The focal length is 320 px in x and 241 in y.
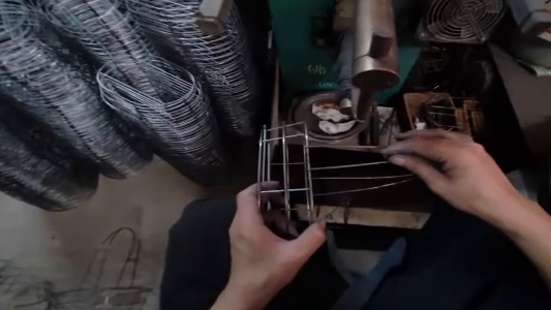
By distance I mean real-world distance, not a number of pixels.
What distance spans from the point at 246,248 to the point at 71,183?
3.053 ft

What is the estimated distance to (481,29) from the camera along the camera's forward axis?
48.1 cm

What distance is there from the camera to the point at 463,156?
27.9 centimetres

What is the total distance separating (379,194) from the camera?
3.500 feet

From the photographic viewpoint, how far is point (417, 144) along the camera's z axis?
305 millimetres

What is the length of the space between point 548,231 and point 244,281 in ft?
0.905

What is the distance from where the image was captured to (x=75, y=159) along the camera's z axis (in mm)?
1048

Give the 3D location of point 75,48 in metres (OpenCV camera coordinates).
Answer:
(-0.375, -0.270, 0.640)

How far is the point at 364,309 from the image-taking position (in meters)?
0.506

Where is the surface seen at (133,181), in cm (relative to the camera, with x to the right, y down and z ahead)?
(-43.7, 9.6, 116.0)

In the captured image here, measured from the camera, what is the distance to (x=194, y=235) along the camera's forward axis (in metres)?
0.482

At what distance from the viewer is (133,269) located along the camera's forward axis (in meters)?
1.074

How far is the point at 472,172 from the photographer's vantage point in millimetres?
276

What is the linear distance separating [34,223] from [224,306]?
1.027m

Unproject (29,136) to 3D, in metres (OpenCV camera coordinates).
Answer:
(-0.580, -0.073, 0.887)

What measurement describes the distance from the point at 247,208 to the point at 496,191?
0.779 feet

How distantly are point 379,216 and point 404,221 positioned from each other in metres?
0.065
